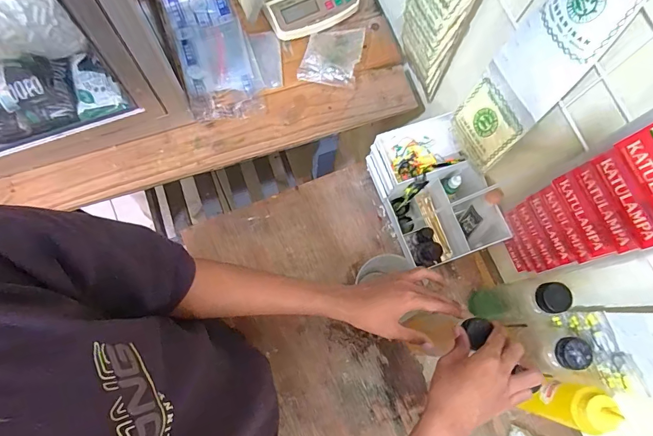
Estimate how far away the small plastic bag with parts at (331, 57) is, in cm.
62.8
